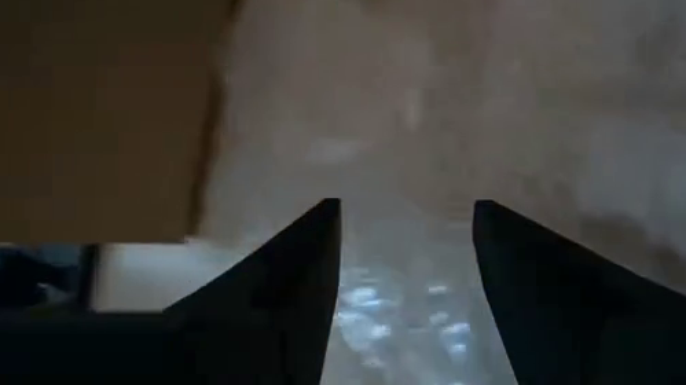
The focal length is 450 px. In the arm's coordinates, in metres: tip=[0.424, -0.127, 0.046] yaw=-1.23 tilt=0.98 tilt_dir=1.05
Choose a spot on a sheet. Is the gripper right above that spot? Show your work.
Sheet: pixel (404, 209)
Spot straight below the gripper: (469, 231)
Error right in the picture ≈ -0.024 m
Error up in the picture ≈ 0.010 m
Picture right, in the arm's axes = (cos(yaw), sin(yaw)) = (cos(-1.23), sin(-1.23)) = (0.334, -0.942)
Picture up, in the arm's axes = (-sin(yaw), cos(yaw)) = (0.942, 0.334)
Move = error right × picture right + error up × picture up = -0.024 × (0.334, -0.942) + 0.010 × (0.942, 0.334) = (0.001, 0.026) m
New position = tip + move = (0.424, -0.127) + (0.001, 0.026) = (0.425, -0.101) m
Distance to move = √(0.001² + 0.026²) = 0.026 m
Lined up (within 0.02 m)? 0.026 ≥ 0.02, so no
